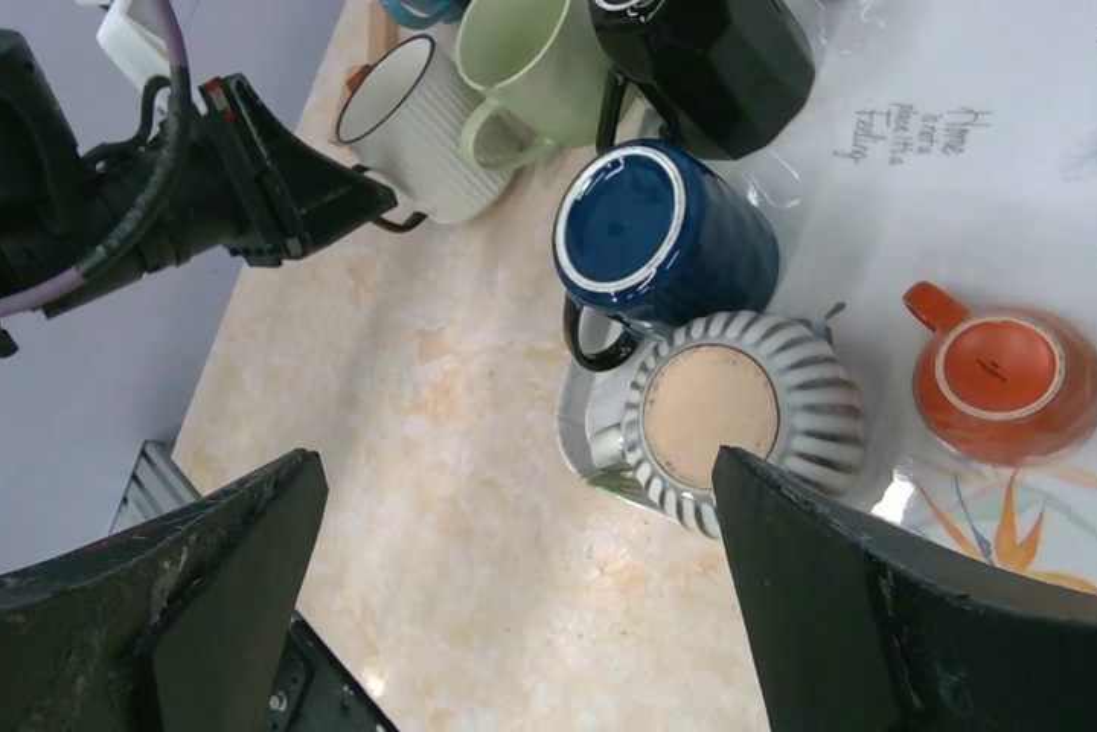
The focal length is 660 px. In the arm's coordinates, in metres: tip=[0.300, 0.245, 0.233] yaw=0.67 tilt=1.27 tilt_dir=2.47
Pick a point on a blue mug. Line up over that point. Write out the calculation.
Blue mug: pixel (660, 229)
Going straight down, the gripper lands at: (791, 530)
Gap right in the picture ≈ -0.014 m
Gap up in the picture ≈ 0.122 m
Picture right, in the arm's axes = (cos(yaw), sin(yaw)) = (cos(0.67), sin(0.67)) = (0.784, 0.621)
Picture up, in the arm's axes = (-sin(yaw), cos(yaw)) = (-0.621, 0.784)
Move = gap right * picture right + gap up * picture up = -0.014 * (0.784, 0.621) + 0.122 * (-0.621, 0.784) = (-0.087, 0.087) m
Goal = tip + move = (0.300, 0.245) + (-0.087, 0.087) = (0.213, 0.332) m
Distance to move = sqrt((-0.087)^2 + 0.087^2) = 0.123 m
Lined up already (within 0.02 m)? 0.123 >= 0.02, so no
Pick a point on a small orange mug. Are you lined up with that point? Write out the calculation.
Small orange mug: pixel (1009, 374)
Going straight down, the gripper lands at: (791, 530)
Gap right in the picture ≈ 0.097 m
Gap up in the picture ≈ 0.043 m
Picture right, in the arm's axes = (cos(yaw), sin(yaw)) = (cos(0.67), sin(0.67)) = (0.784, 0.621)
Picture up, in the arm's axes = (-sin(yaw), cos(yaw)) = (-0.621, 0.784)
Move = gap right * picture right + gap up * picture up = 0.097 * (0.784, 0.621) + 0.043 * (-0.621, 0.784) = (0.049, 0.094) m
Goal = tip + move = (0.300, 0.245) + (0.049, 0.094) = (0.349, 0.339) m
Distance to move = sqrt(0.049^2 + 0.094^2) = 0.106 m
Lined up (within 0.02 m)? 0.106 >= 0.02, so no
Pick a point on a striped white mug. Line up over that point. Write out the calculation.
Striped white mug: pixel (735, 412)
Going straight down, the gripper lands at: (791, 530)
Gap right in the picture ≈ 0.006 m (measured in the arm's xy plane; from this camera angle, the point appears left of the landing spot)
Gap up in the picture ≈ 0.038 m
Picture right, in the arm's axes = (cos(yaw), sin(yaw)) = (cos(0.67), sin(0.67)) = (0.784, 0.621)
Picture up, in the arm's axes = (-sin(yaw), cos(yaw)) = (-0.621, 0.784)
Move = gap right * picture right + gap up * picture up = 0.006 * (0.784, 0.621) + 0.038 * (-0.621, 0.784) = (-0.019, 0.034) m
Goal = tip + move = (0.300, 0.245) + (-0.019, 0.034) = (0.281, 0.279) m
Distance to move = sqrt((-0.019)^2 + 0.034^2) = 0.039 m
Lined up already (within 0.02 m)? 0.039 >= 0.02, so no
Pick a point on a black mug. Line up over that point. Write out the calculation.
Black mug: pixel (706, 46)
Going straight down, the gripper lands at: (791, 530)
Gap right in the picture ≈ 0.015 m (measured in the arm's xy plane; from this camera angle, the point appears left of the landing spot)
Gap up in the picture ≈ 0.205 m
Picture right, in the arm's axes = (cos(yaw), sin(yaw)) = (cos(0.67), sin(0.67)) = (0.784, 0.621)
Picture up, in the arm's axes = (-sin(yaw), cos(yaw)) = (-0.621, 0.784)
Move = gap right * picture right + gap up * picture up = 0.015 * (0.784, 0.621) + 0.205 * (-0.621, 0.784) = (-0.116, 0.170) m
Goal = tip + move = (0.300, 0.245) + (-0.116, 0.170) = (0.184, 0.415) m
Distance to move = sqrt((-0.116)^2 + 0.170^2) = 0.206 m
Lined up already (within 0.02 m)? 0.206 >= 0.02, so no
